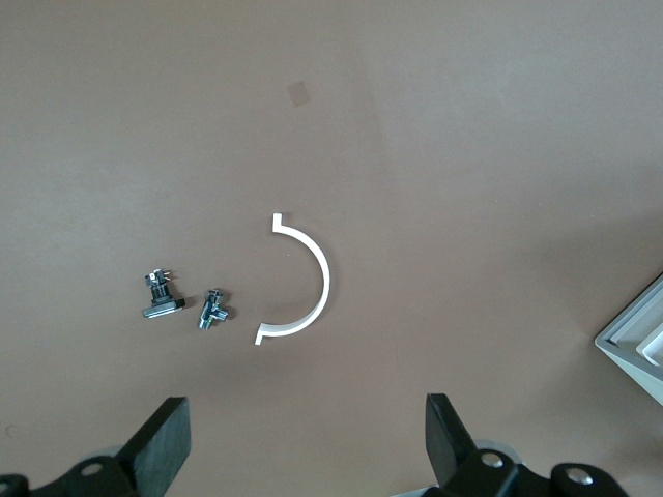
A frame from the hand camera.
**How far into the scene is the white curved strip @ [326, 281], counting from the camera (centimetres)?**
58.9 centimetres.

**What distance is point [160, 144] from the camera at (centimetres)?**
56.6 centimetres.

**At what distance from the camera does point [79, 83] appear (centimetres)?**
55.4 centimetres.

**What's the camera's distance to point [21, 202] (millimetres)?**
583 millimetres.

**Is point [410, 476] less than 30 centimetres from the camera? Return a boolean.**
False

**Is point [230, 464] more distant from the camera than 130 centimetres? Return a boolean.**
False

